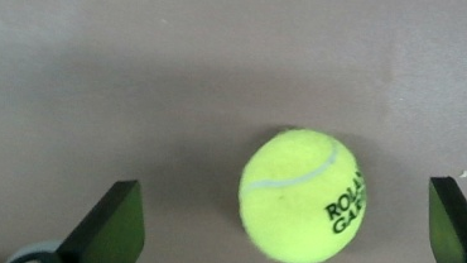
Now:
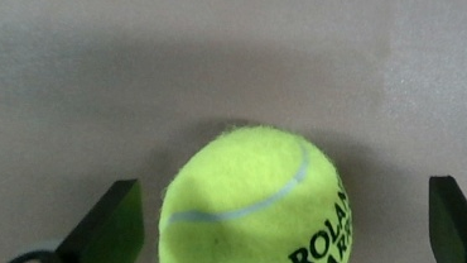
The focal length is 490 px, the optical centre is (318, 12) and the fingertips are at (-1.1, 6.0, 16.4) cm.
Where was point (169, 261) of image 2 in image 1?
[248, 211]
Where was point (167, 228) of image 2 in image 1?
[246, 190]
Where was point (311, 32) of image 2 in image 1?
[336, 64]
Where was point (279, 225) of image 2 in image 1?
[318, 189]
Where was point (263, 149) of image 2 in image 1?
[307, 143]
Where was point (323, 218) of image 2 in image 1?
[346, 186]
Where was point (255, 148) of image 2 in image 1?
[302, 142]
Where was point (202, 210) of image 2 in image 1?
[270, 179]
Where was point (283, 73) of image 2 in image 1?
[317, 93]
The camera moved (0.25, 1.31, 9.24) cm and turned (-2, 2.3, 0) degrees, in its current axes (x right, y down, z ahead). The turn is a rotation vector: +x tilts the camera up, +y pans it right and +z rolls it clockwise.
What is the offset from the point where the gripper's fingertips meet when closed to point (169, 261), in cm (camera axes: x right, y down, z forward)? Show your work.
In image 1: (248, 211)
Lens distortion: small
With the camera's turn undone = (248, 211) rotated by (2, -2.3, 0) degrees = (229, 193)
Parallax in y = 193 - 261 = -68 px
Pixels from centre = 193 - 12 = 181 px
Depth = (focal length * move down - pixels from centre * move ahead) / parallax = (490 * 1.31 - 181 * 9.24) / (-68) = (641.9 - 1672.44) / (-68) = -1030.54 / (-68) = 15.2 cm
Right of the camera = (x - centre x) * depth / focal length = (169 - 318) * 15.2 / 490 = -4.6 cm
Down from the camera = (y - centre y) * depth / focal length = (261 - 12) * 15.2 / 490 = 7.7 cm
Offset = (right, down, depth) - fingertips = (-4.6, 7.7, 15.2) - (-1.1, 6.0, 16.4) = (-3.5, 1.7, -1.2) cm
Would closing now pinch that exact spot? maybe
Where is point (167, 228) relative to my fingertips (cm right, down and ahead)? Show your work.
In image 1: (246, 190)
Lens distortion: small
With the camera's turn undone = (246, 190) rotated by (2, -2.3, 0) degrees = (227, 172)
Parallax in x = 227 - 167 = 60 px
Pixels from centre = 227 - 318 = -91 px
Depth = (focal length * move right - pixels from centre * move ahead) / parallax = (490 * 0.25 - (-91) * 9.24) / 60 = (122.5 - (-840.84)) / 60 = 963.34 / 60 = 16.1 cm
Right of the camera = (x - centre x) * depth / focal length = (167 - 318) * 16.1 / 490 = -5.0 cm
Down from the camera = (y - centre y) * depth / focal length = (228 - 12) * 16.1 / 490 = 7.1 cm
Offset = (right, down, depth) - fingertips = (-5.0, 7.1, 16.1) - (-1.1, 6.0, 16.4) = (-3.9, 1.1, -0.3) cm
Would closing now pinch that exact spot? maybe
